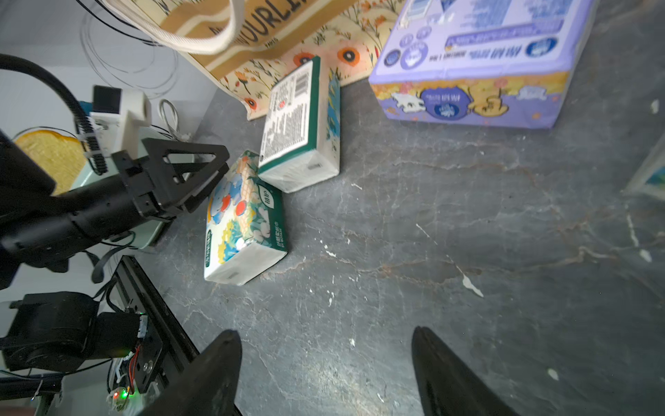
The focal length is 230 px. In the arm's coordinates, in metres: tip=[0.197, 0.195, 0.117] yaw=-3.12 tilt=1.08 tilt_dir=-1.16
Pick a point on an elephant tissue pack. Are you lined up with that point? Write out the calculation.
Elephant tissue pack: pixel (476, 62)
Where the gripper would land, going straight down: (412, 341)
Gap right in the image ≈ 0.088 m
Gap up in the image ≈ 0.153 m
Image right, in the arm's axes = (cos(yaw), sin(yaw)) = (cos(-3.12), sin(-3.12)) = (-1.000, -0.022)
Image up, in the arm's axes = (-sin(yaw), cos(yaw)) = (0.022, -1.000)
Move = gap right · image right + gap up · image up = 0.088 · (-1.000, -0.022) + 0.153 · (0.022, -1.000) = (-0.085, -0.155) m
Goal = tip + move = (0.197, 0.195) + (-0.085, -0.155) = (0.112, 0.040) m
Length of the move = √((-0.085)² + (-0.155)²) = 0.177 m
Lined up (within 0.02 m)? 0.177 ≥ 0.02, so no
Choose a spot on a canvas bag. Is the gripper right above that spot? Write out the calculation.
Canvas bag: pixel (287, 38)
Where the gripper would land, going straight down: (412, 341)
Gap right in the image ≈ -0.070 m
Gap up in the image ≈ 0.300 m
Image right, in the arm's axes = (cos(yaw), sin(yaw)) = (cos(-3.12), sin(-3.12)) = (-1.000, -0.022)
Image up, in the arm's axes = (-sin(yaw), cos(yaw)) = (0.022, -1.000)
Move = gap right · image right + gap up · image up = -0.070 · (-1.000, -0.022) + 0.300 · (0.022, -1.000) = (0.077, -0.298) m
Goal = tip + move = (0.197, 0.195) + (0.077, -0.298) = (0.274, -0.103) m
Length of the move = √(0.077² + (-0.298)²) = 0.308 m
Lined up (within 0.02 m)? 0.308 ≥ 0.02, so no
